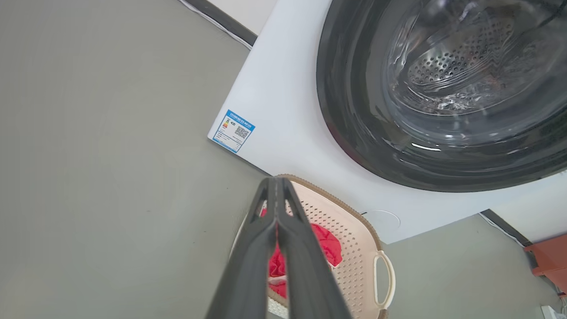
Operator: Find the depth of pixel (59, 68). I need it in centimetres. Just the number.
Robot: 50.9
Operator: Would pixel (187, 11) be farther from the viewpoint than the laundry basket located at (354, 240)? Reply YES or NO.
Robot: YES
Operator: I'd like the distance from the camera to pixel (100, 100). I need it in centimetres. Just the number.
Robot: 52.1
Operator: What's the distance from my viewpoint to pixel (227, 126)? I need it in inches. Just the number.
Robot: 21.2
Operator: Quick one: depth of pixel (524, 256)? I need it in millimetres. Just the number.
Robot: 1178
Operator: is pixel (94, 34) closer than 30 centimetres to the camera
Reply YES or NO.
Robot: NO
